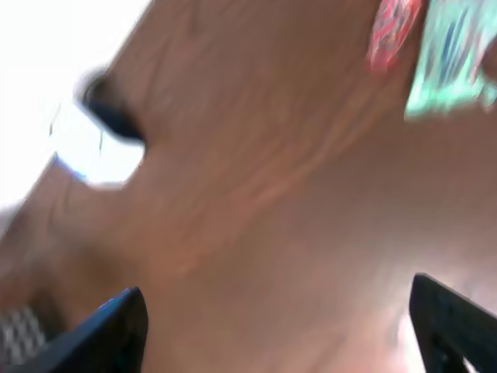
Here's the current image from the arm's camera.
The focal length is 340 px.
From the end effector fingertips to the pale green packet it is 30.1 centimeters.
